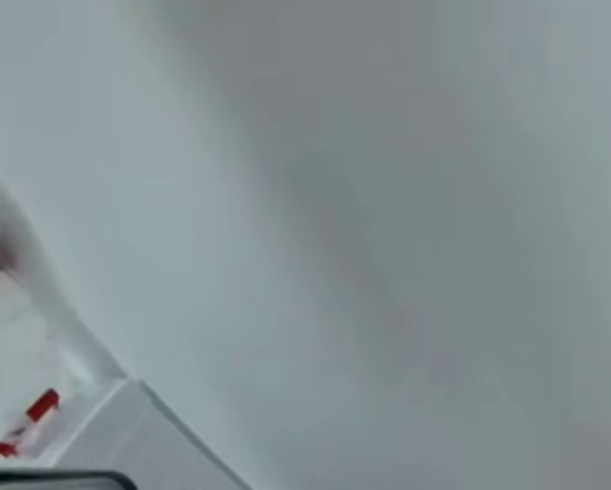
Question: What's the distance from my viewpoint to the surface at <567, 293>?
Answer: 8.4 in

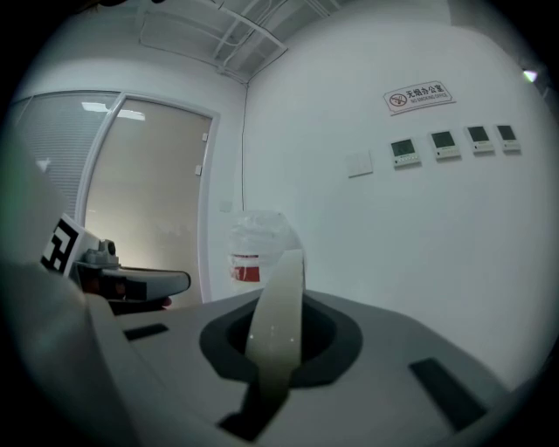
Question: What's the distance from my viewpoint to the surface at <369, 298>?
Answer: 13.3 in

